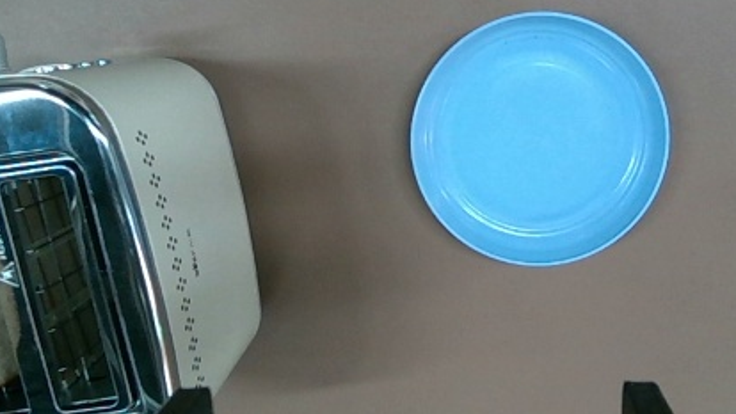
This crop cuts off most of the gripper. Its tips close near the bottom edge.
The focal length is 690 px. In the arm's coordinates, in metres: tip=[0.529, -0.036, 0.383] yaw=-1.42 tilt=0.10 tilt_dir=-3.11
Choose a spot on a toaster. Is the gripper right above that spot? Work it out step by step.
Toaster: pixel (95, 166)
Going straight down, the gripper lands at: (458, 123)
Offset right in the image: about -0.193 m
Offset up in the image: about 0.011 m (as if seen from straight overhead; perspective puts the point's pixel below the landing spot)
Image right, in the arm's axes = (cos(yaw), sin(yaw)) = (cos(-1.42), sin(-1.42)) = (0.150, -0.989)
Image up, in the arm's axes = (-sin(yaw), cos(yaw)) = (0.989, 0.150)
Move = offset right * image right + offset up * image up = -0.193 * (0.150, -0.989) + 0.011 * (0.989, 0.150) = (-0.018, 0.193) m
Goal = tip + move = (0.529, -0.036) + (-0.018, 0.193) = (0.511, 0.157) m
Distance to move = sqrt((-0.018)^2 + 0.193^2) = 0.194 m
Lined up (within 0.02 m)? 0.194 >= 0.02, so no
